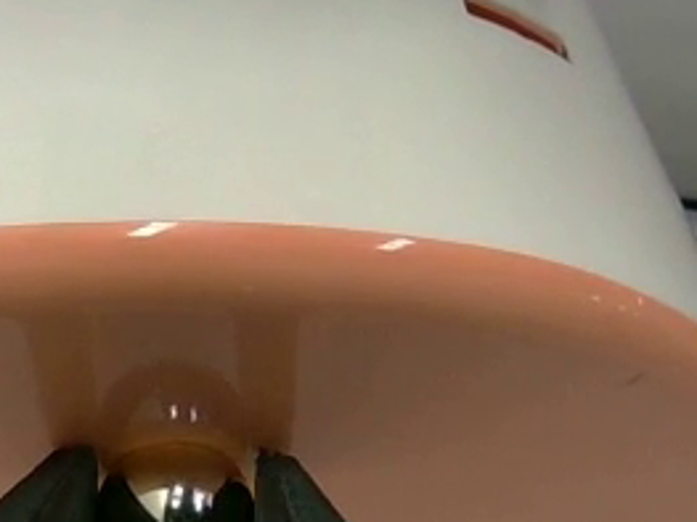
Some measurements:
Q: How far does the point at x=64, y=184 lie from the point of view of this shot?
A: 117 millimeters
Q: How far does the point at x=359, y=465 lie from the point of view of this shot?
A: 141 millimeters
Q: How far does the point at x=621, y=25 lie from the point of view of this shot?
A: 494 millimeters
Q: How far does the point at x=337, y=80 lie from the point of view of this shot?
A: 140 millimeters
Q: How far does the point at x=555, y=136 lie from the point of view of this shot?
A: 151 millimeters
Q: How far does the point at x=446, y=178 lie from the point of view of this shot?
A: 133 millimeters
